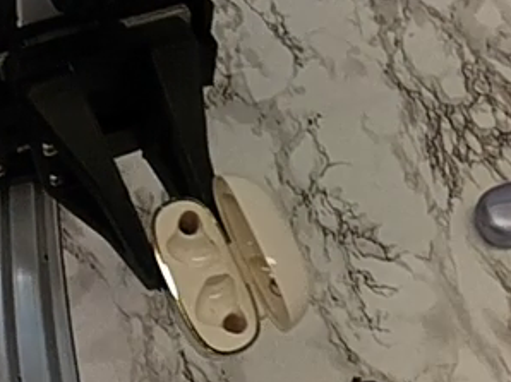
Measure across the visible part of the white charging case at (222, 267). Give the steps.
Real size ≈ 4.2 cm
Endpoints: (170, 292), (293, 234)
Apparent size = sqrt((293 - 170)^2 + (292 - 234)^2) = 136 px
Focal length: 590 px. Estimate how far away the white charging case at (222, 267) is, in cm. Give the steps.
Depth = focal length * real size / apparent size = 590 * 4.2 / 136 = 18.2 cm
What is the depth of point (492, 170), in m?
0.47
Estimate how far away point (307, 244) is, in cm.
42.0
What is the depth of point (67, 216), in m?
0.43
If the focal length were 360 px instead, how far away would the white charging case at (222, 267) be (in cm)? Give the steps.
Depth = focal length * real size / apparent size = 360 * 4.2 / 136 = 11.1 cm
